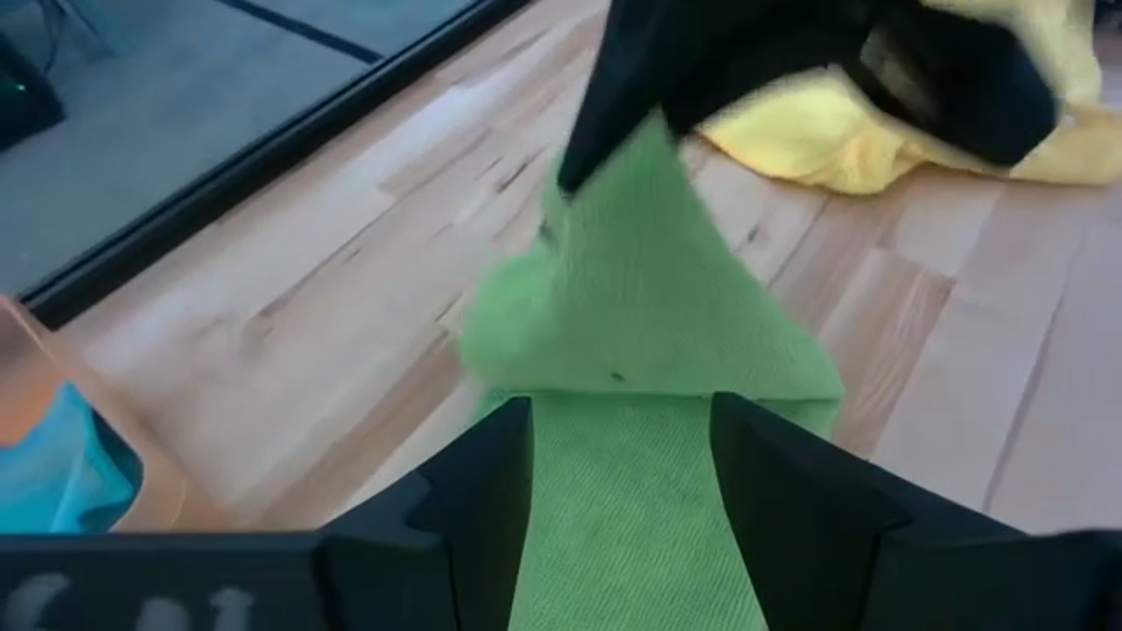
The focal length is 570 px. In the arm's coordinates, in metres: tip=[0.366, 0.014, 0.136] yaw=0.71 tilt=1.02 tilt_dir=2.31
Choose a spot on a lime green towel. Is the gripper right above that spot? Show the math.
Lime green towel: pixel (624, 323)
Where the gripper would land: (610, 596)
Offset right in the picture ≈ 0.008 m
Offset up in the picture ≈ 0.077 m
Picture right, in the arm's axes = (cos(yaw), sin(yaw)) = (cos(0.71), sin(0.71)) = (0.758, 0.652)
Picture up, in the arm's axes = (-sin(yaw), cos(yaw)) = (-0.652, 0.758)
Move = offset right × picture right + offset up × picture up = 0.008 × (0.758, 0.652) + 0.077 × (-0.652, 0.758) = (-0.044, 0.064) m
New position = tip + move = (0.366, 0.014) + (-0.044, 0.064) = (0.322, 0.078) m
Distance to move = √((-0.044)² + 0.064²) = 0.078 m
Lined up (within 0.02 m)? 0.078 ≥ 0.02, so no
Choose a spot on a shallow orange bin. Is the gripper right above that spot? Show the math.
Shallow orange bin: pixel (25, 397)
Where the gripper would land: (610, 596)
Offset right in the picture ≈ -0.306 m
Offset up in the picture ≈ 0.101 m
Picture right, in the arm's axes = (cos(yaw), sin(yaw)) = (cos(0.71), sin(0.71)) = (0.758, 0.652)
Picture up, in the arm's axes = (-sin(yaw), cos(yaw)) = (-0.652, 0.758)
Move = offset right × picture right + offset up × picture up = -0.306 × (0.758, 0.652) + 0.101 × (-0.652, 0.758) = (-0.298, -0.123) m
New position = tip + move = (0.366, 0.014) + (-0.298, -0.123) = (0.068, -0.109) m
Distance to move = √((-0.298)² + (-0.123)²) = 0.322 m
Lined up (within 0.02 m)? 0.322 ≥ 0.02, so no
